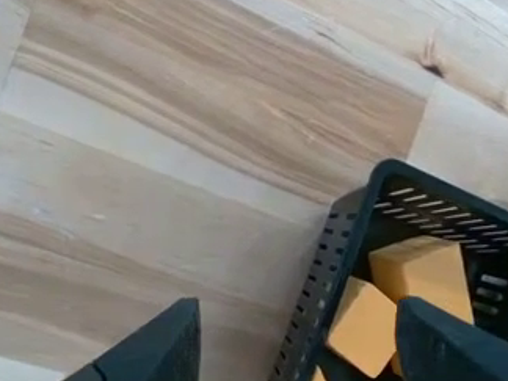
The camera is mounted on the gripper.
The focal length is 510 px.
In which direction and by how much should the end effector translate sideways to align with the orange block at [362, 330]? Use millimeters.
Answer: 32 right
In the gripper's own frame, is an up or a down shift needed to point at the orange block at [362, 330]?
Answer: down
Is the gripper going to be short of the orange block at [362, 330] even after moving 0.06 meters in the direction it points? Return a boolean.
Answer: true
